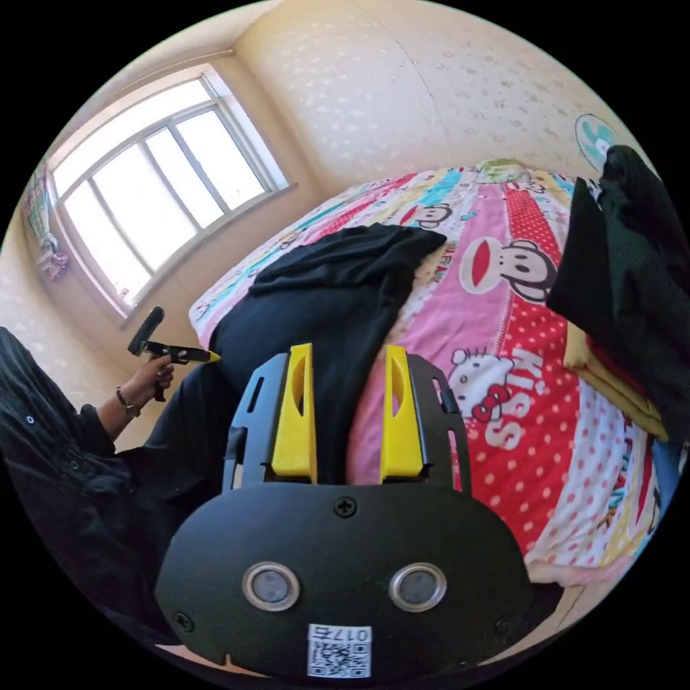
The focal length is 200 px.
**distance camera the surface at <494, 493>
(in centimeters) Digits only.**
11.0

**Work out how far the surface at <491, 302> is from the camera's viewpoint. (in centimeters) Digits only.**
22.9

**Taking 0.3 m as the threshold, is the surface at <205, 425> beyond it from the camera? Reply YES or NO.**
YES

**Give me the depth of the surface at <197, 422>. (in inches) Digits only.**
13.9

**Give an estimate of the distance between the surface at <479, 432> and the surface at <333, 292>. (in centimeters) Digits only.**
33.3

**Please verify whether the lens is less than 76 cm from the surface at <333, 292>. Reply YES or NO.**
YES

